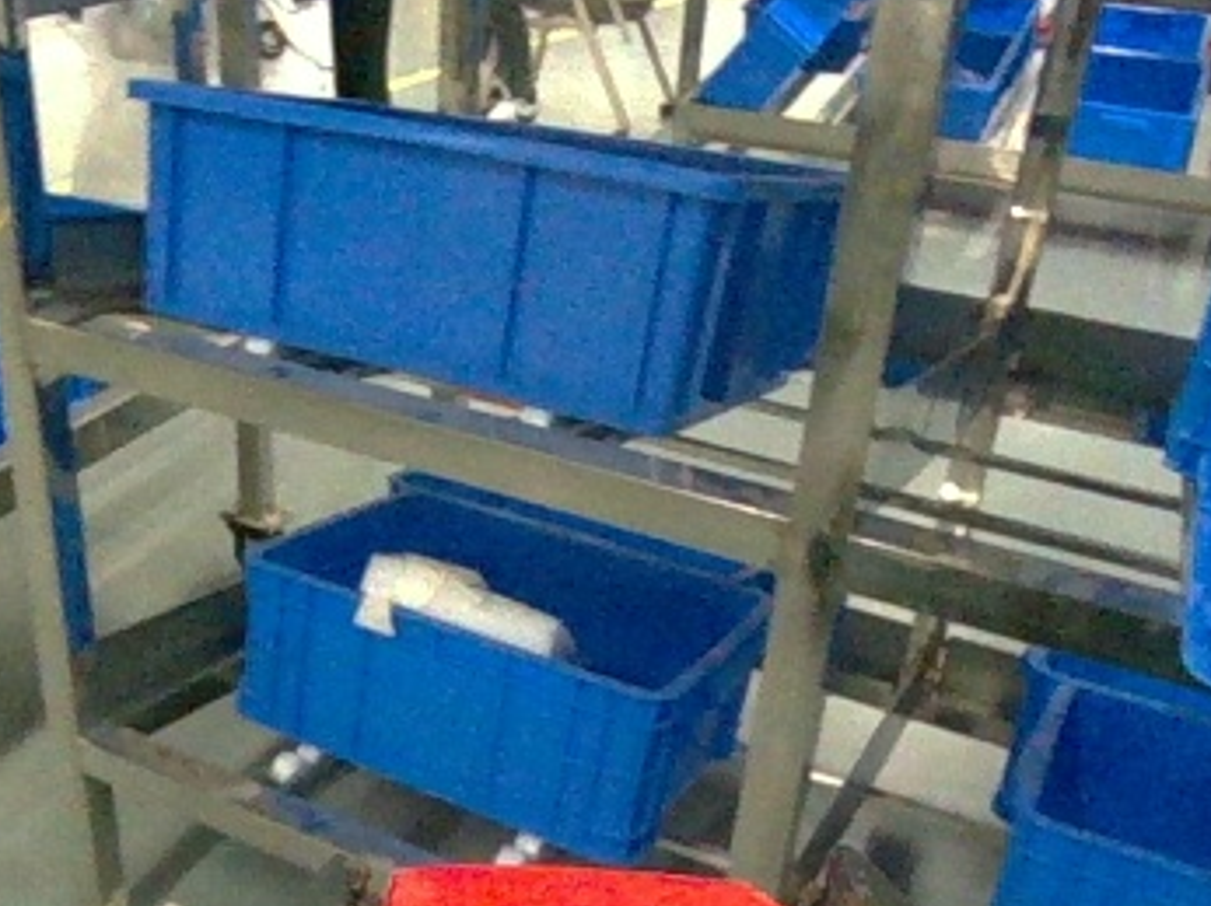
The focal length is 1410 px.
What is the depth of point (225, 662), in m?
1.518
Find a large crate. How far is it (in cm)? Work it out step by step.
Pixel: (624, 281)
Opposite edges: (451, 380), (490, 124)
Size in the image = √((490 − 451)² + (380 − 124)²) = 259 px
Actual size ≈ 17.7 cm
Depth = focal length × actual size ÷ size in the image = 1410 × 17.7 ÷ 259 = 96.4 cm
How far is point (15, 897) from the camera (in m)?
1.508
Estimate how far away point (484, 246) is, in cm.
95.7
